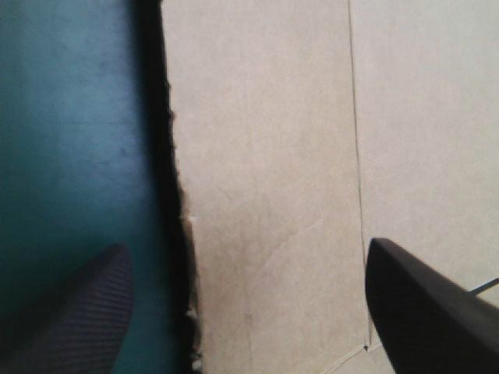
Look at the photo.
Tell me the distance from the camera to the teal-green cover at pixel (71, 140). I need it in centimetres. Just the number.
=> 13.3
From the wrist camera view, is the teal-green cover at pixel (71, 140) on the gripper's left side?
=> yes
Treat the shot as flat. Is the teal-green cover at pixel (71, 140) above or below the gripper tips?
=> above
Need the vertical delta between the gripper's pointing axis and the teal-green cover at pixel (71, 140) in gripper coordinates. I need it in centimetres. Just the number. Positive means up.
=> 3.4
